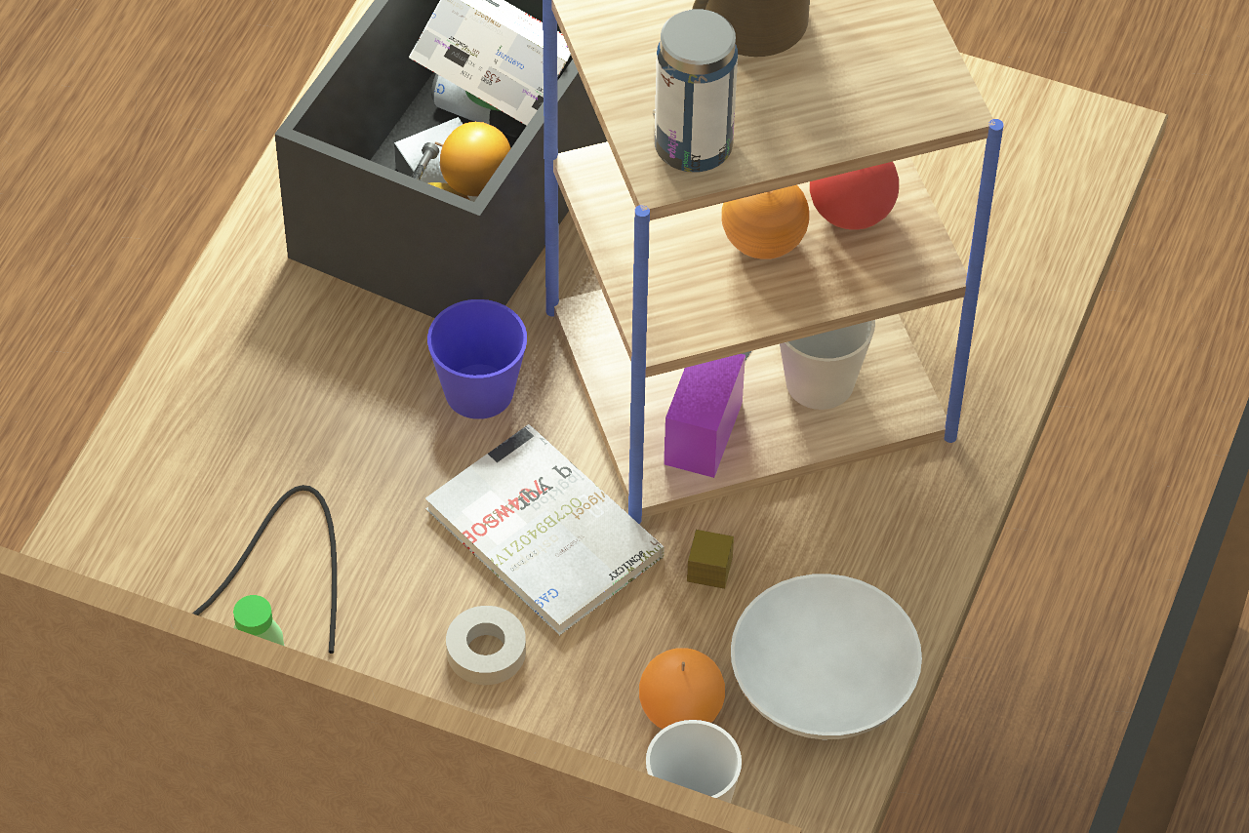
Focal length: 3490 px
The range from the camera to the jar at pixel (696, 91) is 2.59 m.
The range from the camera to the book at pixel (544, 529) is 2.95 m.
The range from the camera to the box at pixel (489, 53) is 3.05 m.
The range from the camera to the point at (583, 566) is 2.93 m.
The range from the camera to the point at (342, 11) is 4.39 m.
